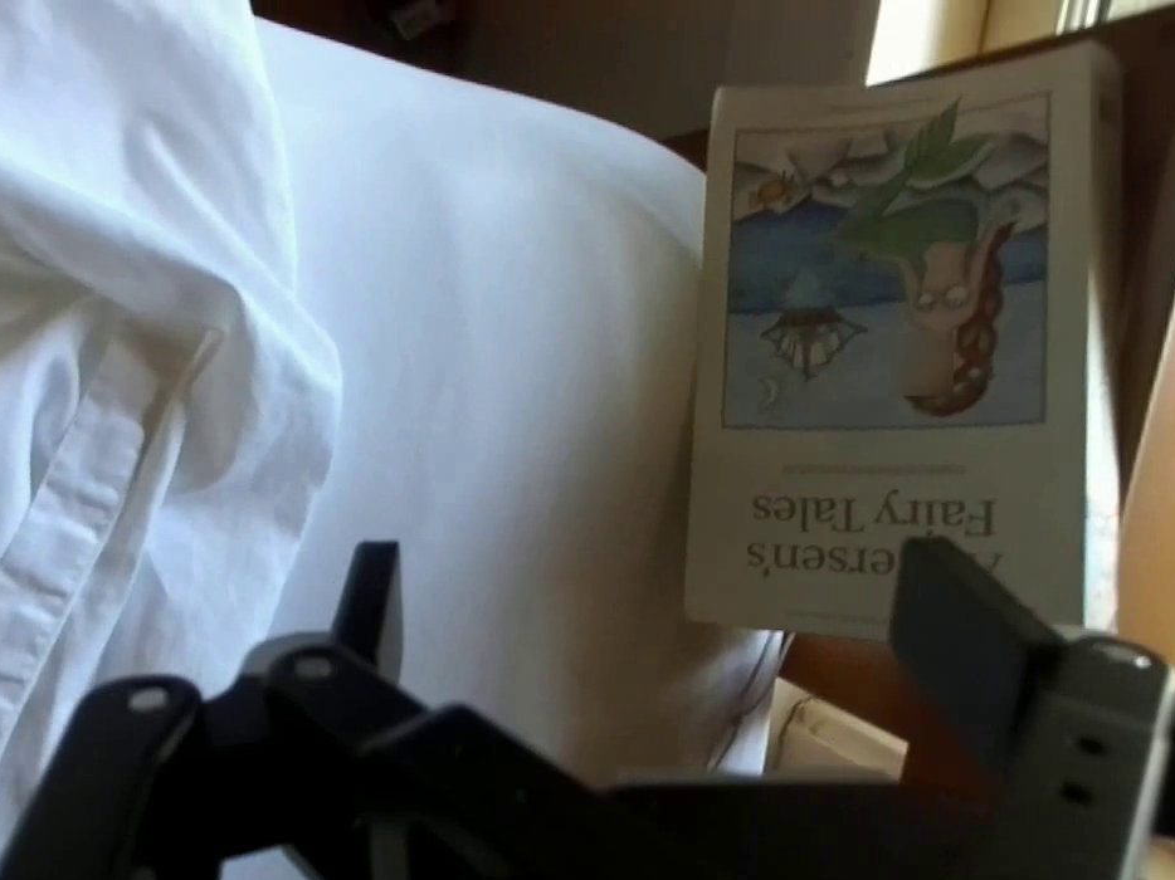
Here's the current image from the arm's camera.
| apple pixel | apple not visible |
